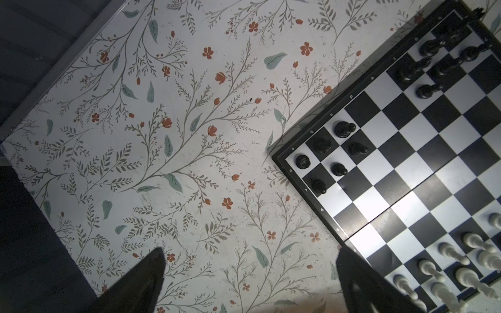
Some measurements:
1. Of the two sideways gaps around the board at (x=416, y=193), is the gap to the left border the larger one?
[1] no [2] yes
2
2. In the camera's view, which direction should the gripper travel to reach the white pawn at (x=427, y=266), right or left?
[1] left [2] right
2
